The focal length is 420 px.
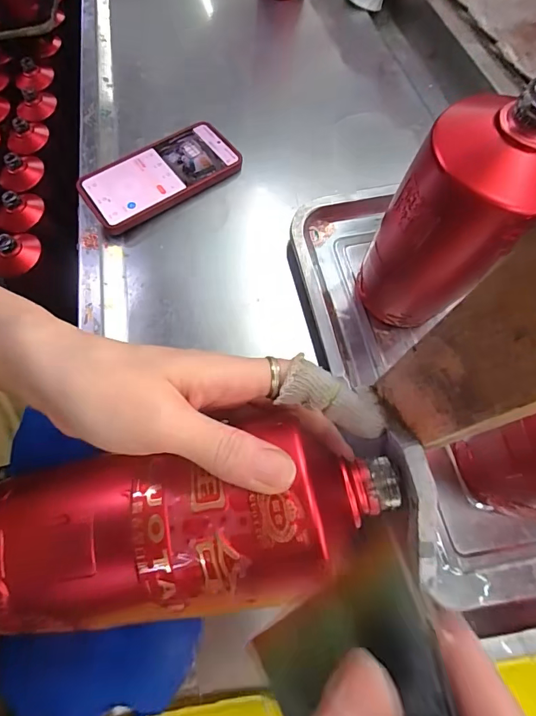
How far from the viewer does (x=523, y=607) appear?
316 mm

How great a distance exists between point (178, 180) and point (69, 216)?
0.399 m

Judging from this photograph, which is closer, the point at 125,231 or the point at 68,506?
the point at 68,506

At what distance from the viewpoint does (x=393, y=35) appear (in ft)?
1.999

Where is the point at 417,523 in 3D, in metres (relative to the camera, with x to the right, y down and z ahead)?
(0.066, 0.071, 0.220)

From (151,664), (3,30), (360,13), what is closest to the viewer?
(151,664)

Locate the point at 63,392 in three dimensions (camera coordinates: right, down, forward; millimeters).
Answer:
(-89, 14, 179)

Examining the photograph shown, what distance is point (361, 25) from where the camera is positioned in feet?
1.852

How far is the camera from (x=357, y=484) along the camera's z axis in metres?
0.227

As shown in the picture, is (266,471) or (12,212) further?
(12,212)

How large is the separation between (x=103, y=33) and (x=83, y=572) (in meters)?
0.645

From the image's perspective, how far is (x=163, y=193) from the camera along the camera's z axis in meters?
0.397

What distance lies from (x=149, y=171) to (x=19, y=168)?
37.9 centimetres

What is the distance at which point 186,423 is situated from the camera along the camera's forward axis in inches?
7.11

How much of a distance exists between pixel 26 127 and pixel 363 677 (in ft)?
2.752

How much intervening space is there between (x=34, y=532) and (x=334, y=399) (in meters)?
0.161

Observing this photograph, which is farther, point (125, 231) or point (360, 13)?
point (360, 13)

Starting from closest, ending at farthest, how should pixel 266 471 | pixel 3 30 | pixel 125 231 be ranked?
pixel 266 471
pixel 125 231
pixel 3 30

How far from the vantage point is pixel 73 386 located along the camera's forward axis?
175 millimetres

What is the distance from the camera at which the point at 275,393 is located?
21.9cm

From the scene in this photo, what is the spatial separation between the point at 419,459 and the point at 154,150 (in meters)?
0.384

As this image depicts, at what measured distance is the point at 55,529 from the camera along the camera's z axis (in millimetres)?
215

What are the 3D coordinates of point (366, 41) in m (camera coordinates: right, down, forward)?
(0.150, -0.480, 0.573)
